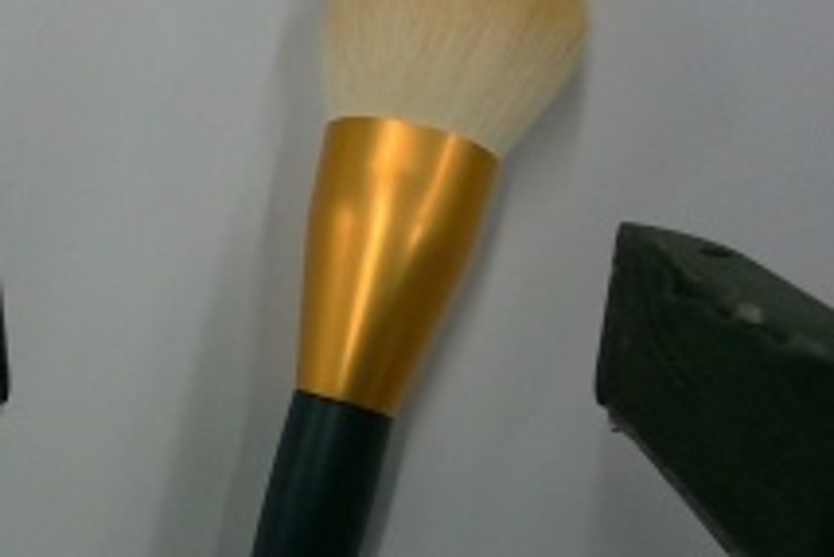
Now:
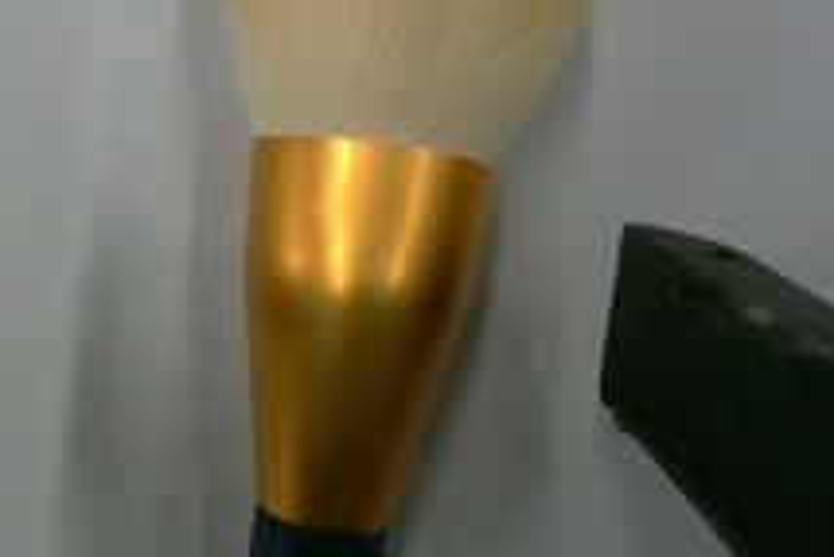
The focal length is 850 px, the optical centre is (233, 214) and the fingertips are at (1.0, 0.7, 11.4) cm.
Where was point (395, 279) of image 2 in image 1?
[419, 228]
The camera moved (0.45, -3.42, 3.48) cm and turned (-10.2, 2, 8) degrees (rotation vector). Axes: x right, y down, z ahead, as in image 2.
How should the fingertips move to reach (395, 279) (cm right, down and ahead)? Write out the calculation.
Same point in image 1: (419, 228)
Lens distortion: small
Corrected for the turn = (419, 228) rotated by (10.2, -2, -8) degrees = (380, 52)
Shift in y = 52 - 279 = -227 px
Pixels from centre = 52 - 214 = -162 px
Depth = (focal length * move down - pixels from centre * move ahead) / shift = (850 * (-3.42) - (-162) * 3.48) / (-227) = (-2907 - (-563.76)) / (-227) = -2343.24 / (-227) = 10.3 cm
Right of the camera = (x - centre x) * depth / focal length = (395 - 233) * 10.3 / 850 = 2.0 cm
Down from the camera = (y - centre y) * depth / focal length = (279 - 214) * 10.3 / 850 = 0.8 cm
From the fingertips = (right, down, depth) - fingertips = (2.0, 0.8, 10.3) - (1.0, 0.7, 11.4) = (1.0, 0.1, -1.1) cm
Would the fingertips close on that exact spot? yes
